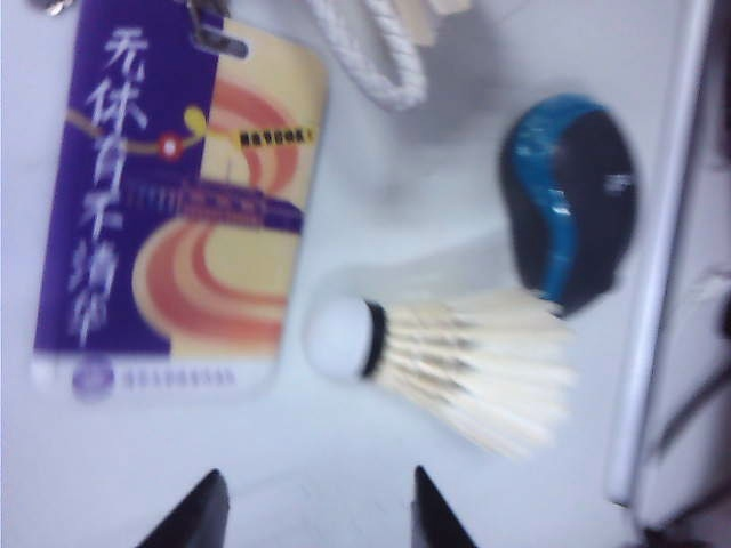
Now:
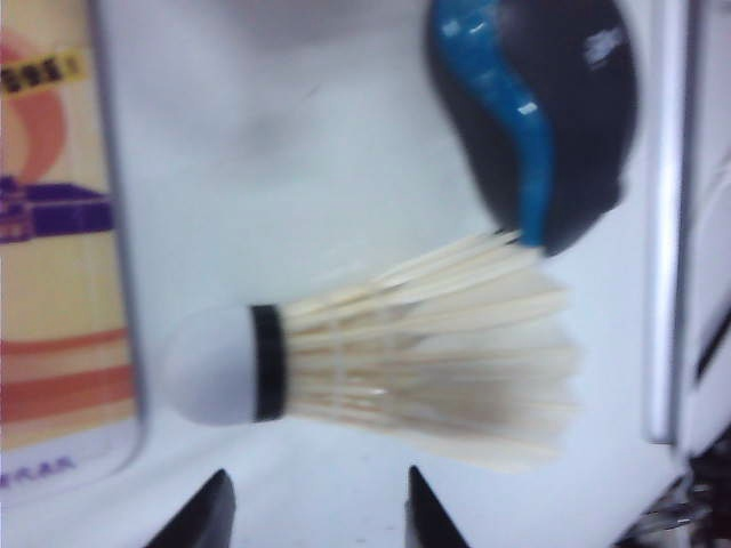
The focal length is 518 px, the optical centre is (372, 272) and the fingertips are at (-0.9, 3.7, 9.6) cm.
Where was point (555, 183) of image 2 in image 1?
[572, 266]
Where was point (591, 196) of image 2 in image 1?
[593, 280]
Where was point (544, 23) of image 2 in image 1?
[582, 160]
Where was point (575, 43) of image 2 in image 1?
[599, 176]
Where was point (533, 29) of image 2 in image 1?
[575, 162]
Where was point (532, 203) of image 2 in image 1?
[555, 276]
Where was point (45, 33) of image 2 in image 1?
[301, 114]
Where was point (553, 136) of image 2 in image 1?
[576, 234]
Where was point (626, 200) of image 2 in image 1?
[617, 291]
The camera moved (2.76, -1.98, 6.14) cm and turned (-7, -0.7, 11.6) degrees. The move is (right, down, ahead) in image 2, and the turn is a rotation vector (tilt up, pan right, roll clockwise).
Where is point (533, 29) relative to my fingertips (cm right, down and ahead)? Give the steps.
Match in image 1: (575, 162)
Lens distortion: small
Corrected for the turn = (575, 162) rotated by (7, 0.7, -11.6) degrees = (556, 52)
Shift in x = 556 − 533 = 23 px
Pixels from centre = 556 − 372 = 184 px
Depth = (focal length × move right − pixels from centre × move ahead) / shift = (518 × 2.76 − 184 × 6.14) / 23 = (1429.68 − 1129.76) / 23 = 299.92 / 23 = 13.0 cm
Right of the camera = (x − centre x) × depth / focal length = (533 − 372) × 13.0 / 518 = 4.0 cm
Down from the camera = (y − centre y) × depth / focal length = (29 − 272) × 13.0 / 518 = -6.1 cm
From the fingertips = (right, down, depth) − fingertips = (4.0, -6.1, 13.0) − (-0.9, 3.7, 9.6) = (4.9, -9.8, 3.4) cm
Between the fingers? no
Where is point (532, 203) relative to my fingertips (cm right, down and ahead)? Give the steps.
Match in image 1: (555, 276)
Lens distortion: small
Corrected for the turn = (555, 276) rotated by (7, 0.7, -11.6) degrees = (555, 175)
Shift in y = 175 − 203 = -28 px
Pixels from centre = 175 − 272 = -97 px
Depth = (focal length × move down − pixels from centre × move ahead) / shift = (518 × (-1.98) − (-97) × 6.14) / (-28) = (-1025.64 − (-595.58)) / (-28) = -430.06 / (-28) = 15.4 cm
Right of the camera = (x − centre x) × depth / focal length = (532 − 372) × 15.4 / 518 = 4.8 cm
Down from the camera = (y − centre y) × depth / focal length = (203 − 272) × 15.4 / 518 = -2.1 cm
From the fingertips = (right, down, depth) − fingertips = (4.8, -2.1, 15.4) − (-0.9, 3.7, 9.6) = (5.7, -5.8, 5.8) cm
Between the fingers? no
